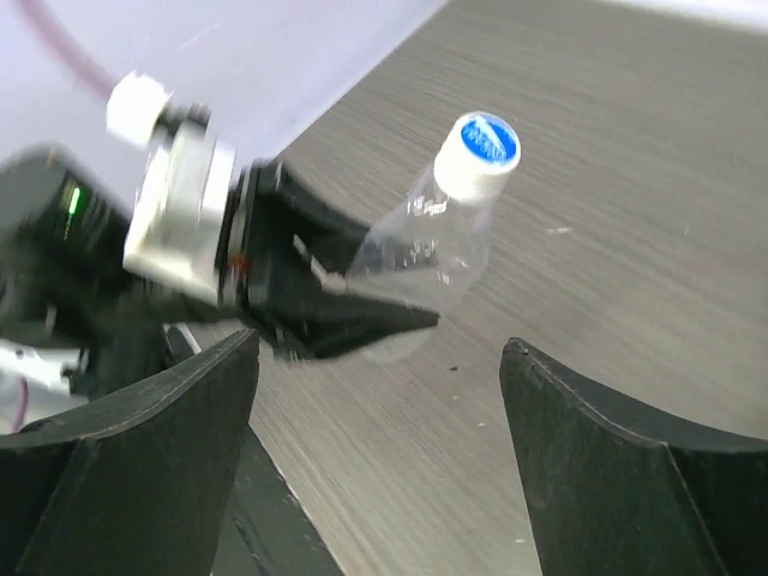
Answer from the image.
Judged by actual dimensions rather than image size, the smaller of the cap at x=475, y=161 and the blue label is the blue label.
Seen from the camera, the offset of the cap at x=475, y=161 from the blue label at x=489, y=137 is 0.2 inches left, 0.4 inches down and 0.2 inches back.
In image terms, the vertical direction the blue label must move to reach the bottle is down.
